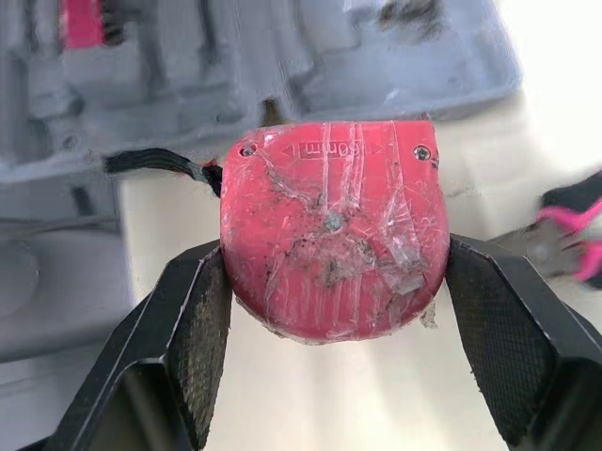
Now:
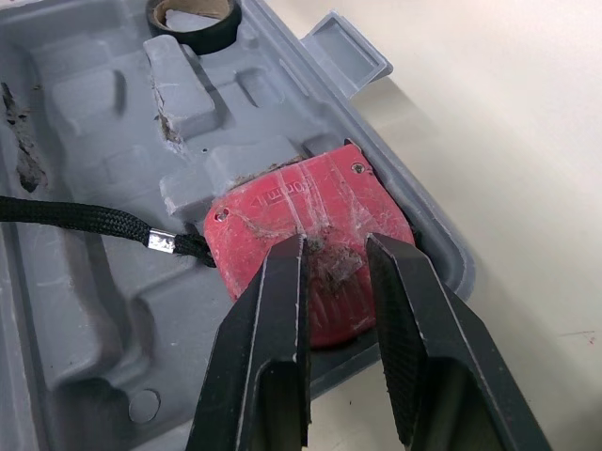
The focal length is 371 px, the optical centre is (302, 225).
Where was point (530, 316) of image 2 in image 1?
[520, 136]
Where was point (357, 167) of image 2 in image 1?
moved
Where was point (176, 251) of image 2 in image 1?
moved
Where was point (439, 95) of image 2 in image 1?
out of view
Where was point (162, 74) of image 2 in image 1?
out of view
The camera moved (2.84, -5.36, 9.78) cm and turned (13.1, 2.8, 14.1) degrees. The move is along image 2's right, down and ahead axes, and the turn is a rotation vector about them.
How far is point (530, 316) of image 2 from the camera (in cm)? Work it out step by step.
Same point in image 1: (520, 136)
Lens distortion: small
Without the rotation = (520, 136) rotated by (-13.1, -2.8, -14.1) degrees = (472, 178)
Parallax in y = 178 - 316 = -138 px
Pixels from centre = 178 - 225 = -47 px
Depth = (focal length × move down - pixels from centre × move ahead) / parallax = (371 × (-5.36) - (-47) × 9.78) / (-138) = (-1988.56 - (-459.66)) / (-138) = -1528.9 / (-138) = 11.1 cm
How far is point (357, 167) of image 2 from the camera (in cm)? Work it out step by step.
Same point in image 1: it moved, so can't triangulate
Estimated depth ≈ 11.6 cm
